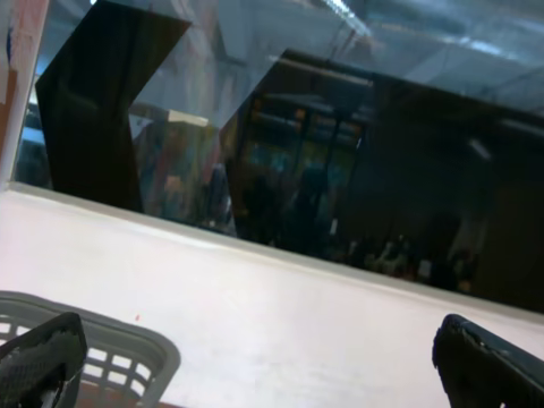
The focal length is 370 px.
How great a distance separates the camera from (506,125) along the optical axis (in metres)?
0.809

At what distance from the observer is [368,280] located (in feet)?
2.599

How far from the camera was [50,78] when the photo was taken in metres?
0.765

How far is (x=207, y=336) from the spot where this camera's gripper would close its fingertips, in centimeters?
73.1

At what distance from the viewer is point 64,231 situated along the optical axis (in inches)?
29.44

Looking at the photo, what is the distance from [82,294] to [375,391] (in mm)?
659

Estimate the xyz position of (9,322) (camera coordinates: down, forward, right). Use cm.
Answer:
(16.1, 48.2, -35.7)

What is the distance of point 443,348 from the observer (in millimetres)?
92

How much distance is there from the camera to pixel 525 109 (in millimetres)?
809

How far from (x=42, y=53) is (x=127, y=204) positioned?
14.48 inches

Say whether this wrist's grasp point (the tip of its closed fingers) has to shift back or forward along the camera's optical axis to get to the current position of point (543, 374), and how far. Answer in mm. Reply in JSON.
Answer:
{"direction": "back", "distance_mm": 31}

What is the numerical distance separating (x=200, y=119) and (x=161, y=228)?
246 millimetres

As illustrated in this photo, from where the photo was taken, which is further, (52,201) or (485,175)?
(485,175)

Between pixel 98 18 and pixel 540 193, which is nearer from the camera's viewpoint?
pixel 98 18

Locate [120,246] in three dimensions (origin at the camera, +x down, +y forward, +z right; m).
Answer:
(0.089, 0.754, -0.316)

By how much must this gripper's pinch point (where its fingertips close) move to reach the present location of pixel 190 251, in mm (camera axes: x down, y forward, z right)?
(64, 665, -165)

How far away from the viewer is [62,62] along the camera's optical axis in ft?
2.508

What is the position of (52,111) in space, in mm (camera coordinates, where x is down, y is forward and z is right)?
(-199, 771, -474)

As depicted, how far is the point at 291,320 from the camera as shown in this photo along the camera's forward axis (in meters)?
0.777

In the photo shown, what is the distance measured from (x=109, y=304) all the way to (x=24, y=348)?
765 mm

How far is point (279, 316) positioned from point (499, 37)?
2.477ft

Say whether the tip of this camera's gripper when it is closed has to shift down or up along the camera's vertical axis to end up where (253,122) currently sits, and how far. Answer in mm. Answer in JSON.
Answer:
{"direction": "up", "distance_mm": 207}

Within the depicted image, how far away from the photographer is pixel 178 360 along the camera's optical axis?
44.4 centimetres

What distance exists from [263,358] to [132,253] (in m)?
0.356
